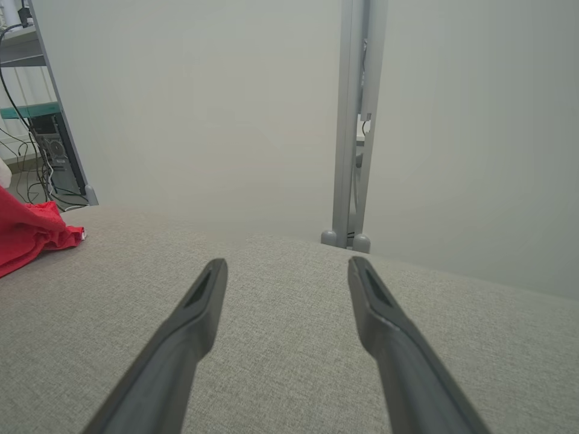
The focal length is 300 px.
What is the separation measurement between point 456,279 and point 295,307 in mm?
193

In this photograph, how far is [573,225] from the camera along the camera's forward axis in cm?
49.0

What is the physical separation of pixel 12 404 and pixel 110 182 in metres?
0.971

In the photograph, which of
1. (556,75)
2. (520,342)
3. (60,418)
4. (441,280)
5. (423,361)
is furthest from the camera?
(556,75)

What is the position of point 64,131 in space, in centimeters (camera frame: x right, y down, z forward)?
(-94.6, -35.9, 120.3)

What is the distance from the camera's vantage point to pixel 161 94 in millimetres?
757

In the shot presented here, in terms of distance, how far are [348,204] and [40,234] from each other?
539mm

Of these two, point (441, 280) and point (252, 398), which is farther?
point (441, 280)

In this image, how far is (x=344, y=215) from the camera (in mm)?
675

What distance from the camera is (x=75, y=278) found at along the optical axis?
0.315m

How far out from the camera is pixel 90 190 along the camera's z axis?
1.070 metres

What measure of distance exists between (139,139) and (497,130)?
0.876 metres

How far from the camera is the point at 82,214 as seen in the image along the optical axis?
511mm

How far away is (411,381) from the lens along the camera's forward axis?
0.064 metres

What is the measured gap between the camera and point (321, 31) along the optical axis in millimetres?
541

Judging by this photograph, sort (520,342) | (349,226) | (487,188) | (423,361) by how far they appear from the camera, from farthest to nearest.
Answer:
(349,226)
(487,188)
(520,342)
(423,361)

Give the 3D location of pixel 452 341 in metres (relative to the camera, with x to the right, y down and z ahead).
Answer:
(0.131, 0.100, 0.240)

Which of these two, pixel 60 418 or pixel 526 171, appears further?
pixel 526 171

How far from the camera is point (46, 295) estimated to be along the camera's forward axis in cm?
28.9

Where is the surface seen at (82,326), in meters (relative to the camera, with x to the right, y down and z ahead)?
(-0.178, 0.094, 0.248)

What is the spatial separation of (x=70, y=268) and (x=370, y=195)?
0.529 metres

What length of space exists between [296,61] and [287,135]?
5.77 inches

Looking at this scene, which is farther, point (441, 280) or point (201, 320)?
point (441, 280)
